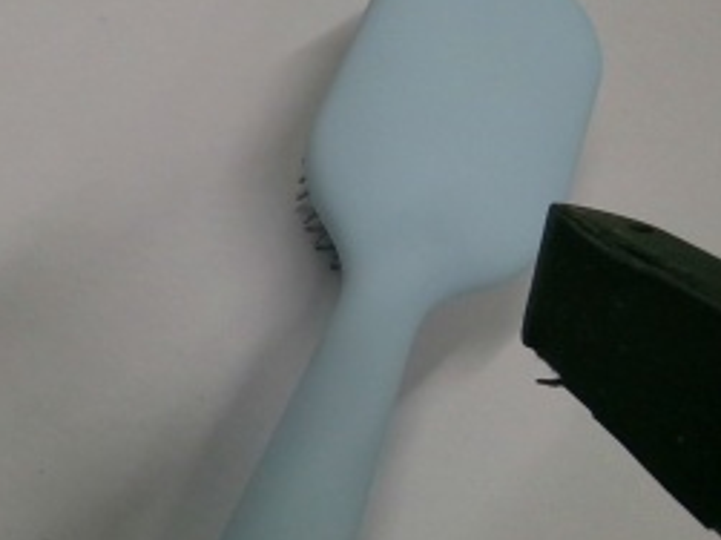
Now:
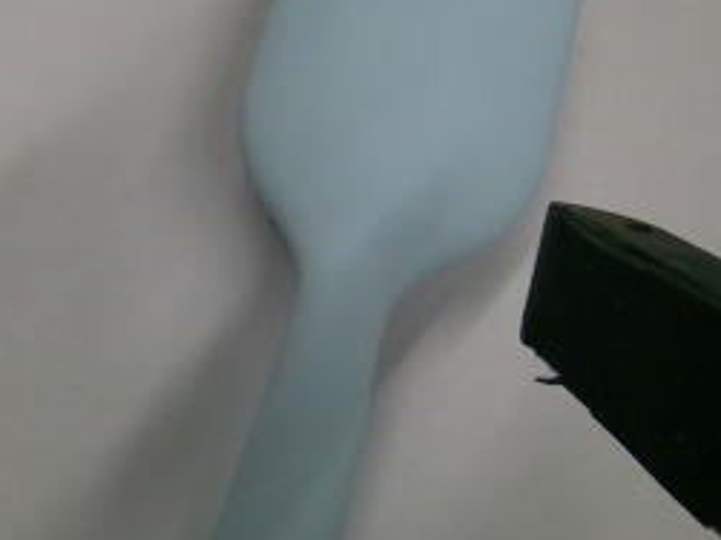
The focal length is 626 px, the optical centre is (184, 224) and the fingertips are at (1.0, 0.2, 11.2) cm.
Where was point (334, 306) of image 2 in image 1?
[375, 305]
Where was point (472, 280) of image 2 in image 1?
[486, 324]
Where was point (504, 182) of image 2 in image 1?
[527, 221]
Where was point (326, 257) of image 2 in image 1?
[371, 264]
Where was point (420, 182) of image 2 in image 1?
[457, 211]
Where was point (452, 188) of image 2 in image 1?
[482, 219]
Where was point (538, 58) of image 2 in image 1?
[561, 125]
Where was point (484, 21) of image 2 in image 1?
[518, 91]
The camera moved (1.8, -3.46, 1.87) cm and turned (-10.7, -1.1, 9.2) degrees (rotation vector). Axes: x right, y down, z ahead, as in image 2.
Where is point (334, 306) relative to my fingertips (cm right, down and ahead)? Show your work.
Match in image 1: (375, 305)
Lens distortion: small
With the camera's turn undone = (375, 305) rotated by (10.7, 1.1, -9.2) degrees = (389, 156)
Shift in y = 156 - 306 = -150 px
Pixels from centre = 156 - 224 = -68 px
Depth = (focal length · move down - pixels from centre · move ahead) / shift = (626 · (-3.46) - (-68) · 1.87) / (-150) = (-2165.96 - (-127.16)) / (-150) = -2038.8 / (-150) = 13.6 cm
Right of the camera = (x - centre x) · depth / focal length = (334 - 184) · 13.6 / 626 = 3.3 cm
Down from the camera = (y - centre y) · depth / focal length = (306 - 224) · 13.6 / 626 = 1.8 cm
Offset = (right, down, depth) - fingertips = (3.3, 1.8, 13.6) - (1.0, 0.2, 11.2) = (2.3, 1.6, 2.4) cm
Between the fingers? no
